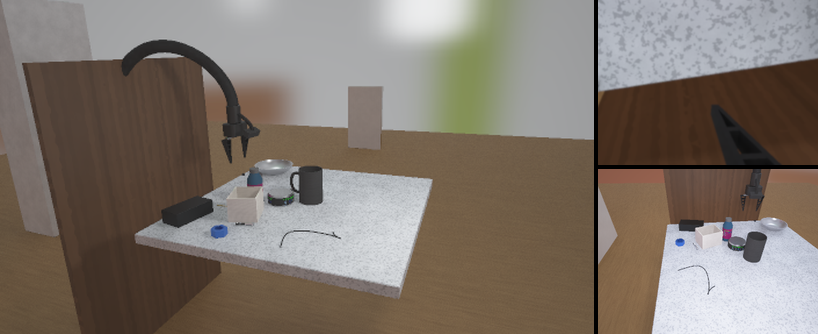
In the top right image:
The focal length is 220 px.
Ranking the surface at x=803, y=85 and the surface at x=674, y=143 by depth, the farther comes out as the surface at x=803, y=85.
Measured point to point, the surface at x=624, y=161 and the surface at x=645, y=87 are 30 cm apart.
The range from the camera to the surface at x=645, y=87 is 73 cm.
